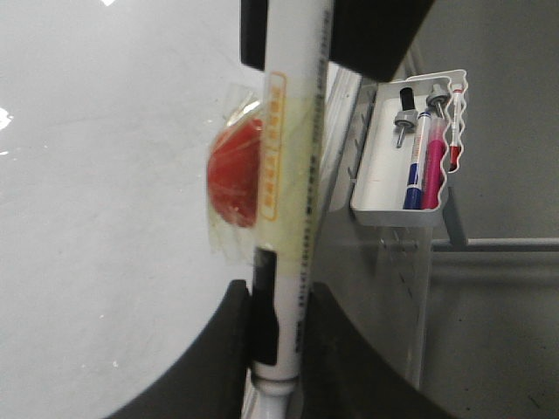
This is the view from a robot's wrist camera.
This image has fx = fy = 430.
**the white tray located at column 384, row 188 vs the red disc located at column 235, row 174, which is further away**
the white tray

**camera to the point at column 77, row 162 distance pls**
around 22.3 centimeters

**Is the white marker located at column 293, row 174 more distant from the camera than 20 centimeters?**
nope

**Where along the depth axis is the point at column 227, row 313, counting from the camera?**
around 9.5 centimeters

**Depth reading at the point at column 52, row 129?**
around 22.6 centimeters

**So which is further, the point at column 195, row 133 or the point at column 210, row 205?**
the point at column 195, row 133

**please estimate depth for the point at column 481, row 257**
around 104.6 centimeters

